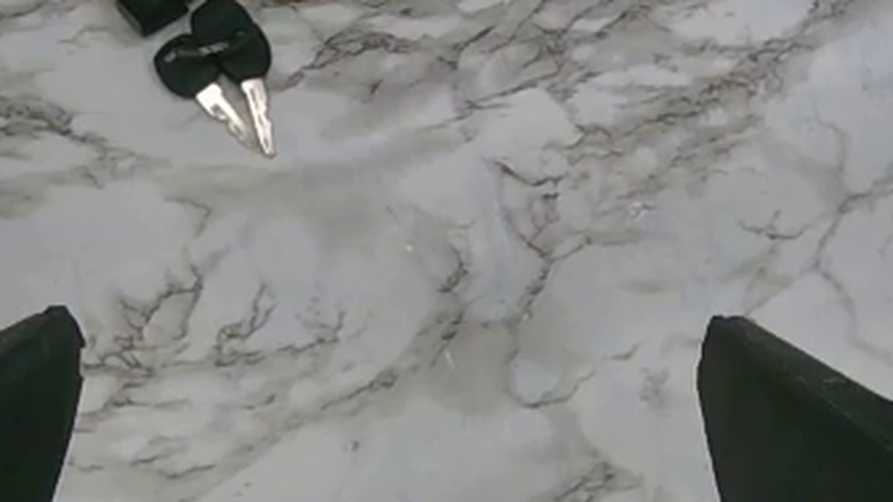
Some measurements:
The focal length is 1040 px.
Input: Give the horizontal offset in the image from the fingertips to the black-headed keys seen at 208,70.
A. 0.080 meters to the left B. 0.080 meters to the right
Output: A
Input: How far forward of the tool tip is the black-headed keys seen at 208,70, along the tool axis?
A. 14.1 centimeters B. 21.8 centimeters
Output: B
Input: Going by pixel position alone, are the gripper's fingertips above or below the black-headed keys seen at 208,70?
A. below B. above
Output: A
